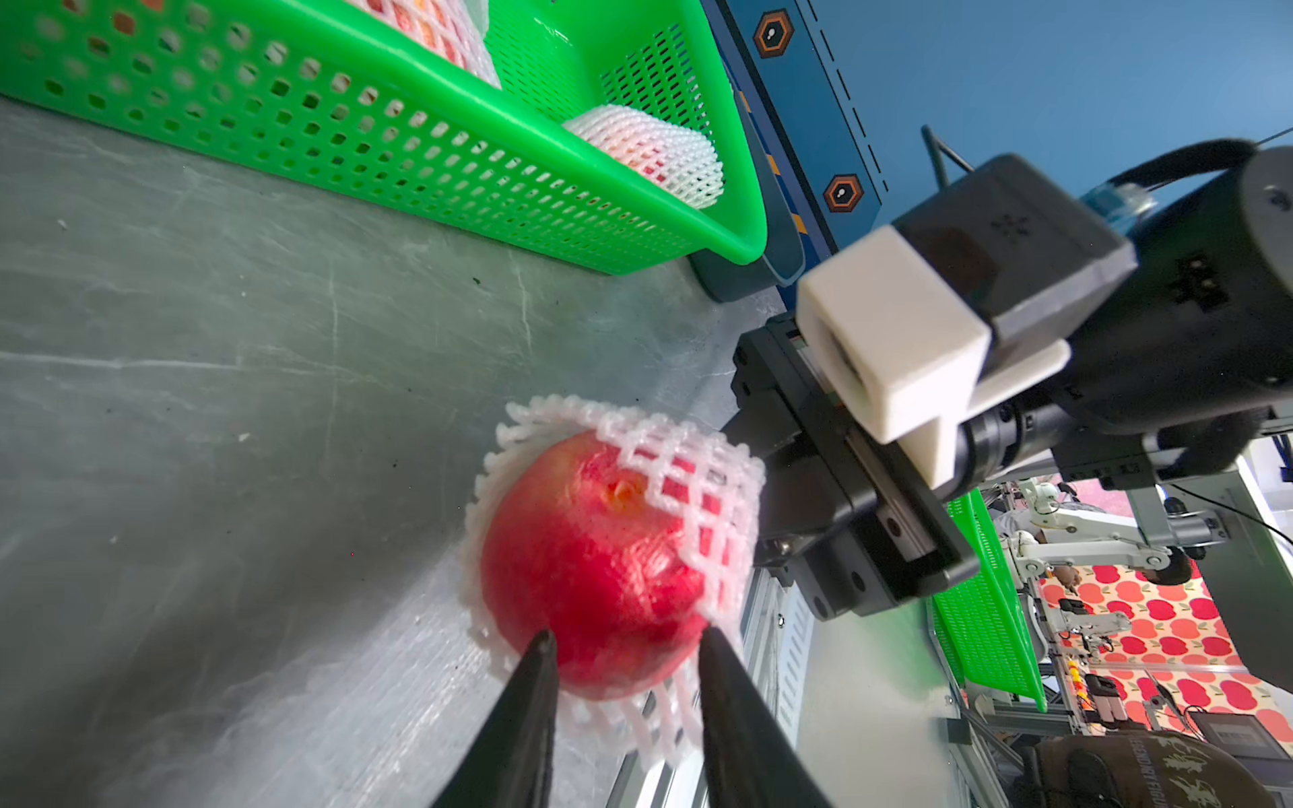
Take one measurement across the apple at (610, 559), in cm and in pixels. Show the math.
Real span ≈ 4.1 cm
Endpoints: (518, 650), (661, 510)
Apparent span = √((661 - 518)² + (650 - 510)²) = 200 px
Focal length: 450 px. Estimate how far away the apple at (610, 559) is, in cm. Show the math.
Depth = focal length · real span / apparent span = 450 · 4.1 / 200 = 9.2 cm
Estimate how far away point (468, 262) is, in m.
0.230
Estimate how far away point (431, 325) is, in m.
0.204
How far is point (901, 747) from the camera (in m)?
0.478
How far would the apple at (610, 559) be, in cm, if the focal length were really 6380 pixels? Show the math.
Depth = focal length · real span / apparent span = 6380 · 4.1 / 200 = 130.8 cm
